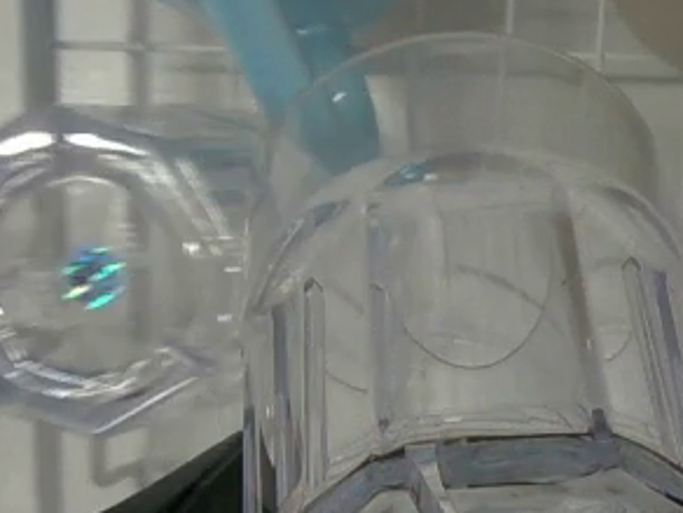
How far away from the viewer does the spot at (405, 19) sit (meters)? About 0.307 meters.
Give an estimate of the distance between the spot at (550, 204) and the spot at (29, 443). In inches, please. 10.9 inches or so.
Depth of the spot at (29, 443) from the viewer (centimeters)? I'd estimate 35.1 centimeters.
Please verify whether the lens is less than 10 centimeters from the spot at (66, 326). no
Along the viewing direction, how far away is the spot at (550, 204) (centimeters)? Approximately 12.5 centimeters.
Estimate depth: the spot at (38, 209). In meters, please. Roughly 0.198 meters from the viewpoint.
